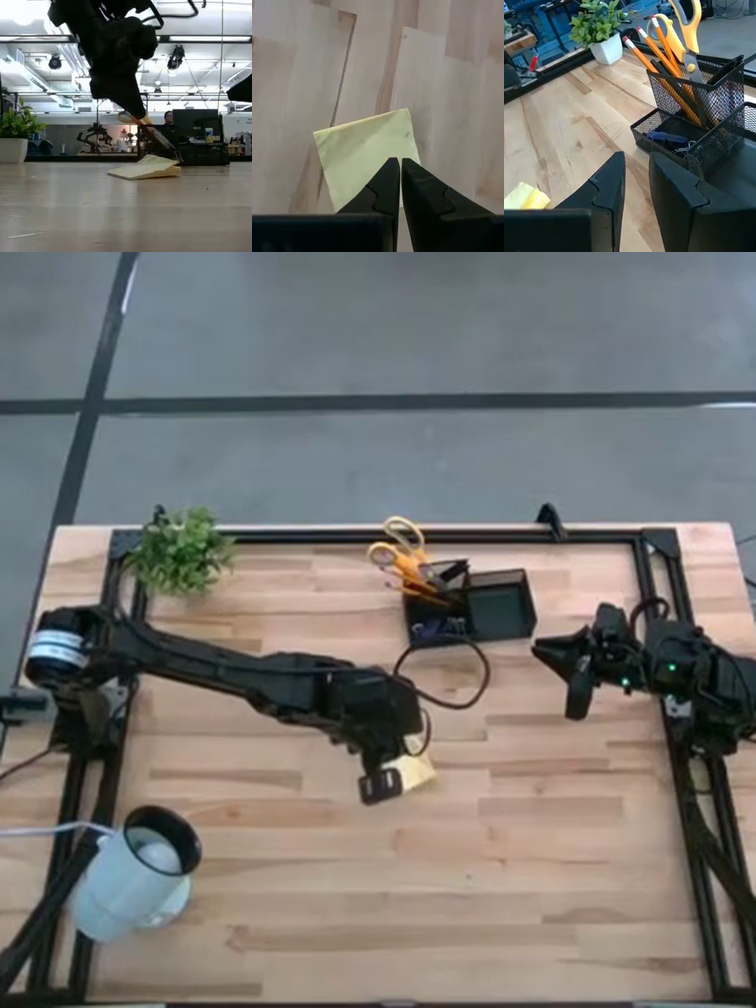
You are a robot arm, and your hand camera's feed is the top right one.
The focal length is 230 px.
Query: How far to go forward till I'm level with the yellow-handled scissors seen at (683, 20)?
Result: 0.218 m
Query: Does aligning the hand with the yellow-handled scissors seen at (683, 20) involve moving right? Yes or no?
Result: Yes
